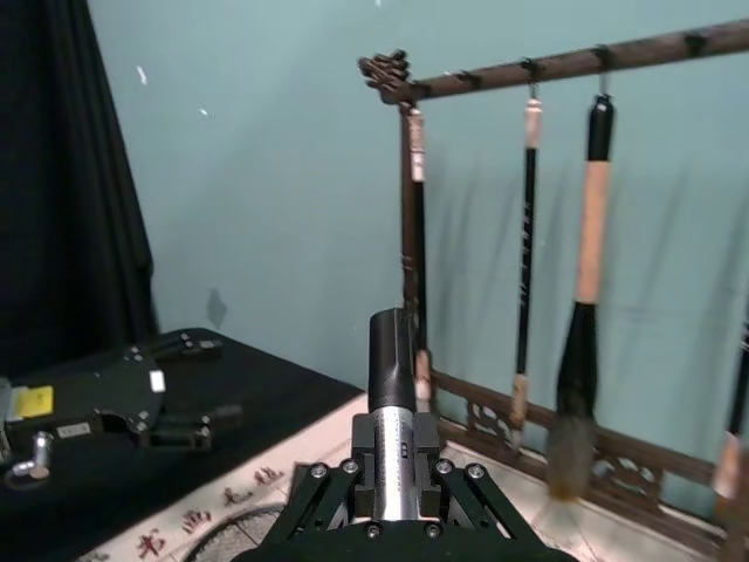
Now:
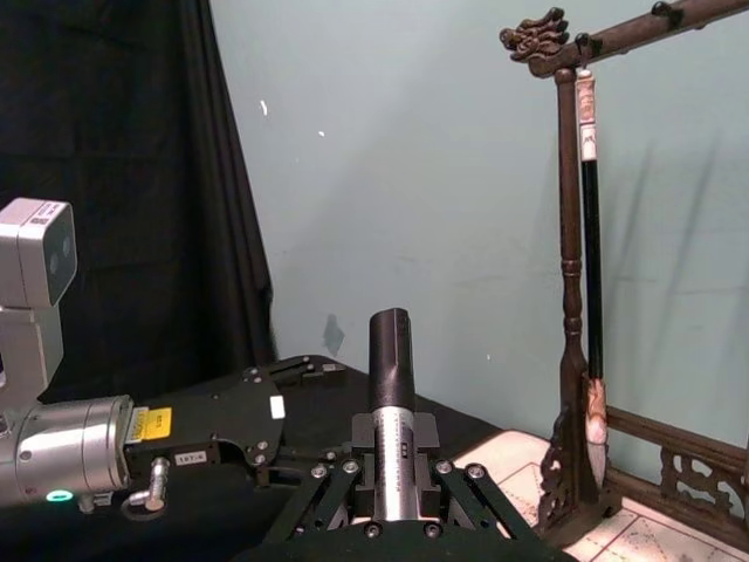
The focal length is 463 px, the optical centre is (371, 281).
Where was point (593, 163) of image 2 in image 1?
[421, 184]
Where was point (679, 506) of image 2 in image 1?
[476, 440]
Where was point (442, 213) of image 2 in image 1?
[317, 201]
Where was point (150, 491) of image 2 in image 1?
[34, 461]
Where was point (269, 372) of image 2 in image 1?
[149, 351]
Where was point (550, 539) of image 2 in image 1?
hidden
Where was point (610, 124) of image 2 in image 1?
[449, 141]
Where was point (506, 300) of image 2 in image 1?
[369, 281]
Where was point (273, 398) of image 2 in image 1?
[153, 373]
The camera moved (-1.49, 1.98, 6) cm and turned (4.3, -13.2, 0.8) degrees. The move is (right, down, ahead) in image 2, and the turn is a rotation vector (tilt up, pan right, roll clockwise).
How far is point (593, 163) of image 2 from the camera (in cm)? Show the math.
In image 1: (421, 184)
Lens distortion: small
Corrected for the turn = (421, 184) rotated by (-4.3, 13.2, -0.8) degrees = (531, 214)
Disparity in x = 531 - 593 = -62 px
Pixels from centre = 531 - 371 = 160 px
Depth = (focal length * move right - pixels from centre * move ahead) / disparity = (463 * (-1.49) - 160 * 6) / (-62) = (-689.87 - 960) / (-62) = -1649.87 / (-62) = 26.6 cm
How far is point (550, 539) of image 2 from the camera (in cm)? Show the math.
In image 1: hidden, so can't triangulate
Depth ≈ 31.0 cm
